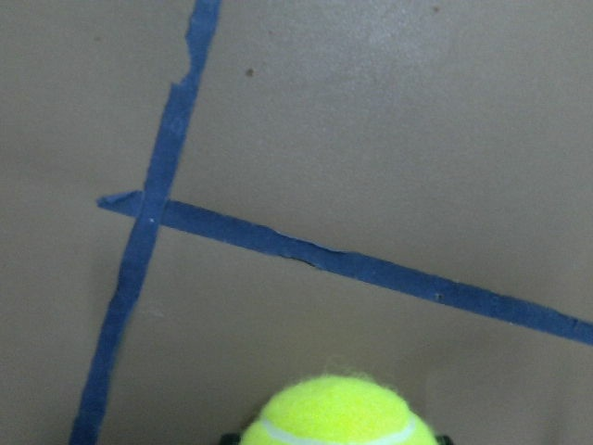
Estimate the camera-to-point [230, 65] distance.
0.157 meters

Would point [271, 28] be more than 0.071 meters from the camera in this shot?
Yes

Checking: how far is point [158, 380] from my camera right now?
0.159 meters

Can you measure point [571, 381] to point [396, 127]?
0.123 meters

